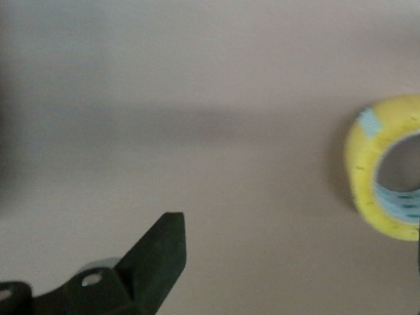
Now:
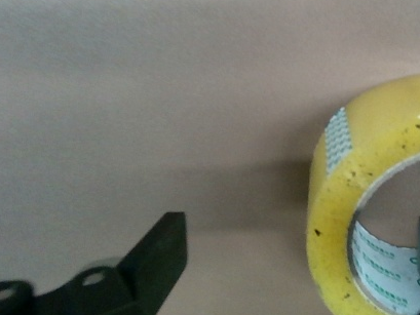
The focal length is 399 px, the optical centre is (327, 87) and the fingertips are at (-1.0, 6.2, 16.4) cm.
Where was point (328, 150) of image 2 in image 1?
[362, 129]
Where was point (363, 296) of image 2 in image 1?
[379, 201]
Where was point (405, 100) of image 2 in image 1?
[405, 106]
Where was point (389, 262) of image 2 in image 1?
[386, 195]
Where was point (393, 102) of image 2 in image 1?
[400, 106]
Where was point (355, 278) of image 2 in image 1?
[377, 192]
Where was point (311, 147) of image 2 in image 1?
[346, 128]
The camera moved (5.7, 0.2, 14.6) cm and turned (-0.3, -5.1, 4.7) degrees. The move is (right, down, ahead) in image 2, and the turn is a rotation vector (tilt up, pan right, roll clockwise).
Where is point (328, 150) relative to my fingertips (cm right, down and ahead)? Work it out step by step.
In image 1: (362, 129)
Lens distortion: small
Corrected for the turn = (362, 129) rotated by (0.3, 5.1, -4.7) degrees = (401, 123)
Shift in x = 401 - 328 = 73 px
Pixels from centre = 401 - 327 = 74 px
Depth = (focal length * move right - pixels from centre * move ahead) / shift = (399 * 5.7 - 74 * 14.6) / 73 = (2274.3 - 1080.4) / 73 = 1193.9 / 73 = 16.4 cm
Right of the camera = (x - centre x) * depth / focal length = (328 - 327) * 16.4 / 399 = 0.0 cm
Down from the camera = (y - centre y) * depth / focal length = (150 - 87) * 16.4 / 399 = 2.6 cm
Offset = (right, down, depth) - fingertips = (0.0, 2.6, 16.4) - (-1.0, 6.2, 16.4) = (1.0, -3.6, 0.0) cm
If I closed now, would that point be between the fingertips? no
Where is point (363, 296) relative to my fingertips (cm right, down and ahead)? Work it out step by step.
In image 1: (379, 201)
Lens distortion: small
Corrected for the turn = (379, 201) rotated by (0.3, 5.1, -4.7) degrees = (425, 194)
Shift in y = 194 - 296 = -102 px
Pixels from centre = 194 - 87 = 107 px
Depth = (focal length * move down - pixels from centre * move ahead) / shift = (399 * 0.2 - 107 * 14.6) / (-102) = (79.8 - 1562.2) / (-102) = -1482.4 / (-102) = 14.5 cm
Right of the camera = (x - centre x) * depth / focal length = (363 - 327) * 14.5 / 399 = 1.3 cm
Down from the camera = (y - centre y) * depth / focal length = (296 - 87) * 14.5 / 399 = 7.6 cm
Offset = (right, down, depth) - fingertips = (1.3, 7.6, 14.5) - (-1.0, 6.2, 16.4) = (2.3, 1.4, -1.9) cm
If I closed now, would that point be between the fingertips? maybe
